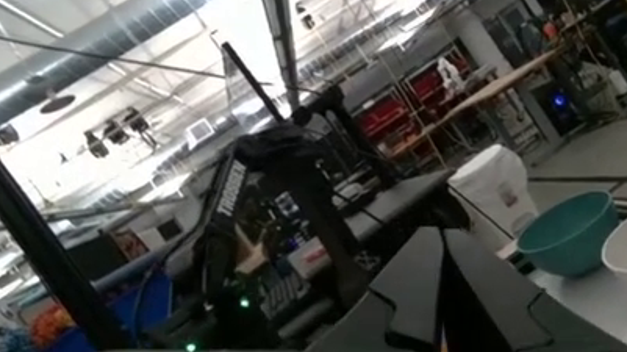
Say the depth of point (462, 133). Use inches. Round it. The camera is 198 in from point (462, 133).
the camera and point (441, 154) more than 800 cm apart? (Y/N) N
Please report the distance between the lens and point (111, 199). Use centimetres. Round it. Depth: 486 cm.
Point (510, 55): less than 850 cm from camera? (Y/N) Y
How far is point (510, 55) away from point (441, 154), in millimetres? About 1232 mm.
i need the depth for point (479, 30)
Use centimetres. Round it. 494 cm or so.
